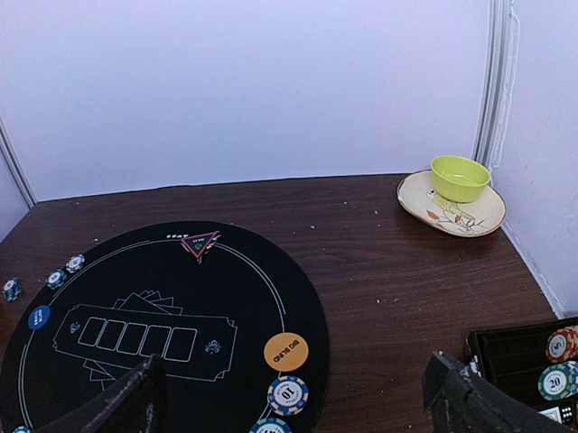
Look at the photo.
Estimate the real-world distance between the spot at [49, 46] and the spot at [294, 410].
31.2 in
Estimate the real-world distance between the spot at [458, 40] and the spot at [396, 337].
20.6 in
Estimate the real-world distance between the spot at [321, 21] and the spot at [71, 185].
27.6 in
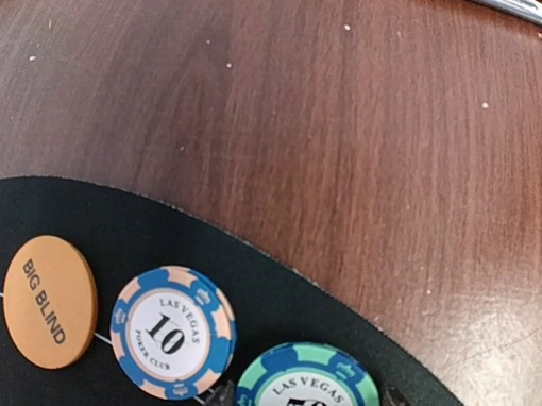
Estimate the real-world distance between the spot at [304, 147] and the spot at [456, 167].
2.0 in
Estimate the real-world distance between the spot at [254, 49] and the spot at [355, 343].
4.3 in
Estimate the real-world distance between the spot at [397, 231] and the spot at [219, 260].
2.2 in
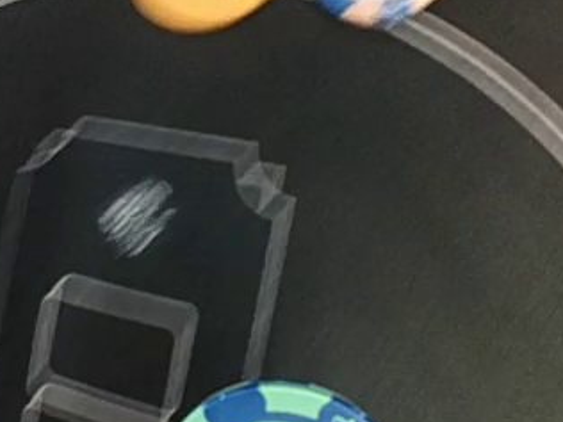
Estimate the real-world distance between the spot at [538, 187] and the spot at [382, 328].
2.3 in
Estimate the real-world distance between the spot at [369, 52] and the spot at [269, 154].
1.6 in
Estimate the real-world distance between the spot at [535, 367] and the spot at [97, 41].
6.5 in
